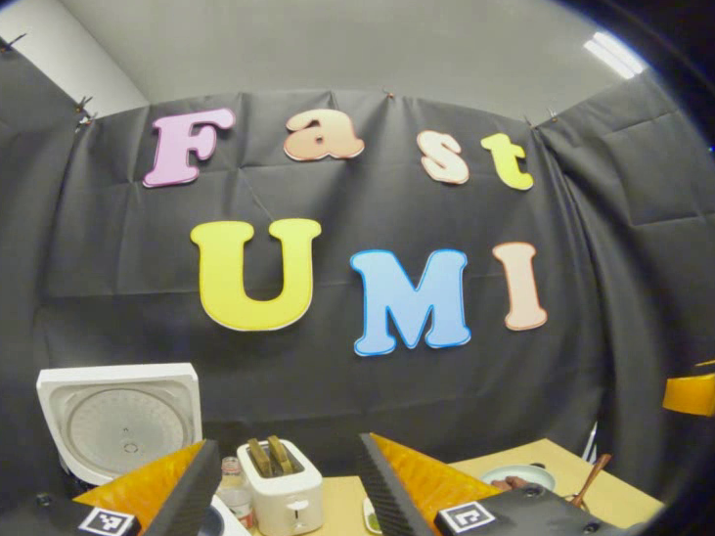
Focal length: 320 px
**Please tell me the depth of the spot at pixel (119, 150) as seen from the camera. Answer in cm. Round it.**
78 centimetres

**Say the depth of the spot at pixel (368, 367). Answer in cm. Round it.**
84 centimetres

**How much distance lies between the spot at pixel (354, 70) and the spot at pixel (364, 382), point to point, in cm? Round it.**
233 centimetres

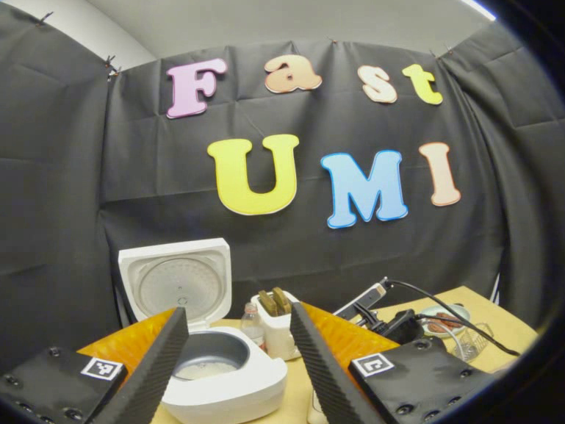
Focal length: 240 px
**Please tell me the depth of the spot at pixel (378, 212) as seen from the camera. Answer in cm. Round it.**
93 centimetres

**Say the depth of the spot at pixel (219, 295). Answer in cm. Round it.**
56 centimetres

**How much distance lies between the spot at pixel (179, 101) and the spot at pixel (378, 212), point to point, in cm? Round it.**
103 centimetres

